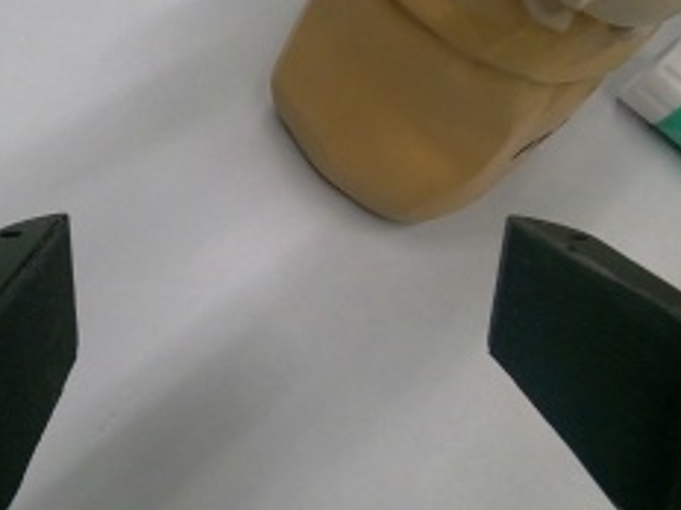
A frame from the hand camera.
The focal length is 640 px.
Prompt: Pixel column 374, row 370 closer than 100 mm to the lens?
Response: No

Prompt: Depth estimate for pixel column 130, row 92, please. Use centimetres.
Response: 17.1

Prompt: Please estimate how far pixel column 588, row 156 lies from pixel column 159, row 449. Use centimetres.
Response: 15.9

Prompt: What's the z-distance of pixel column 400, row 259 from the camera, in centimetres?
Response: 17.8

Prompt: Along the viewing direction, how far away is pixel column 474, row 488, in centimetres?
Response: 16.0

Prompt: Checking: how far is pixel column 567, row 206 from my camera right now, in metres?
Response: 0.204

